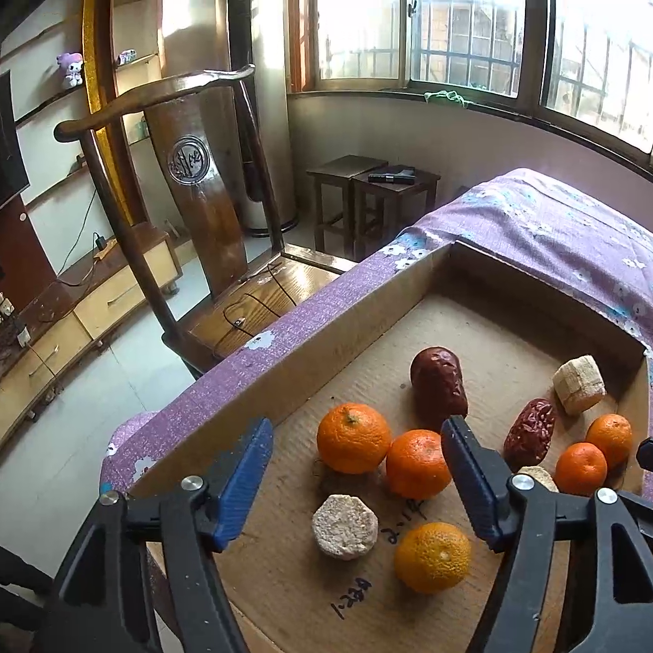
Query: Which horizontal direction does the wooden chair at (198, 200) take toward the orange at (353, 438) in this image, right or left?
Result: right
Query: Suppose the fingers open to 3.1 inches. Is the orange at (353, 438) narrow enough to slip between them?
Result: yes
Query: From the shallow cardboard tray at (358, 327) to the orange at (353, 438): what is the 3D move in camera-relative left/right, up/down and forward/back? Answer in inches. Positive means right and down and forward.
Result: (-0.1, 2.1, -2.5)
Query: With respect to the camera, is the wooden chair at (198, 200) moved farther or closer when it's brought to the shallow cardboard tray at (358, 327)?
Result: closer
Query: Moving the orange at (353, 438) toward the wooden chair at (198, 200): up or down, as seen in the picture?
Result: up
